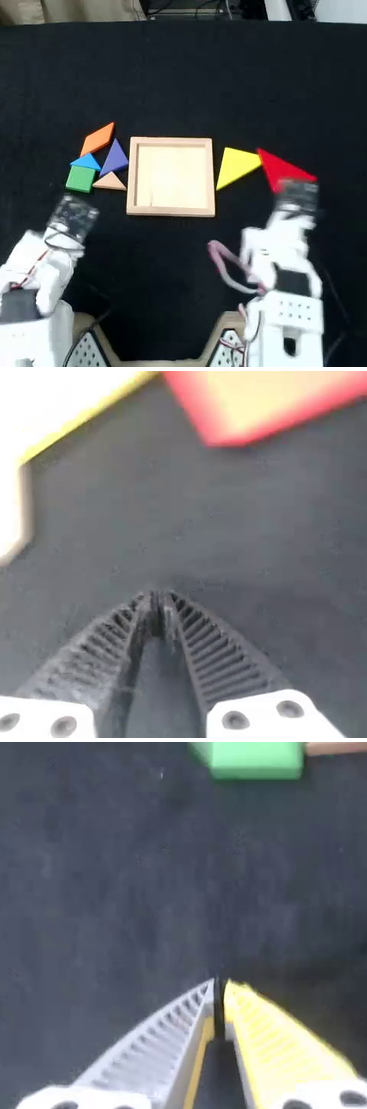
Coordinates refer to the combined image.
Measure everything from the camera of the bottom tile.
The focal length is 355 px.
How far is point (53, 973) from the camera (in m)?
0.132
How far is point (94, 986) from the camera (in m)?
0.130
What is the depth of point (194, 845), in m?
0.132
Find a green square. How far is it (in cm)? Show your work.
Position in the image: (249, 758)
Edges: (202, 761), (303, 761)
Apparent size = 303 − 202 = 101 px
Real size ≈ 3.9 cm
Distance = focal length × real size / apparent size = 355 × 3.9 / 101 = 13.7 cm
